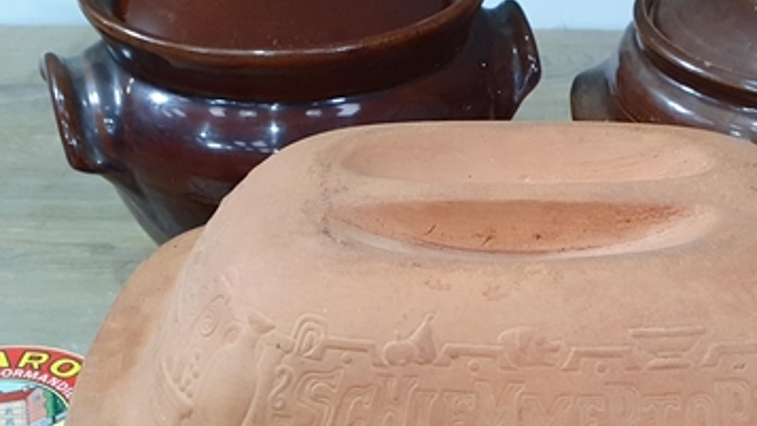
What depth would a depth sensor at the camera report for the point at (x=340, y=397)?
56.0 centimetres
Work out how far the point at (x=370, y=162) is from the camera's viewpoint.
62.2 centimetres
how far away is the domed brown lid near (x=280, y=15) from the camera in this shot
71.7 centimetres
Estimate the distance between the camera and the point at (x=641, y=208).
59.5 centimetres
Please estimate how far the domed brown lid near (x=280, y=15) lies from the point at (x=641, y=208).
22.8 centimetres
The point at (x=656, y=236) — depth?
59.4 centimetres
How far are the point at (x=656, y=236) and the point at (x=340, y=397) from each other?
13.9 centimetres
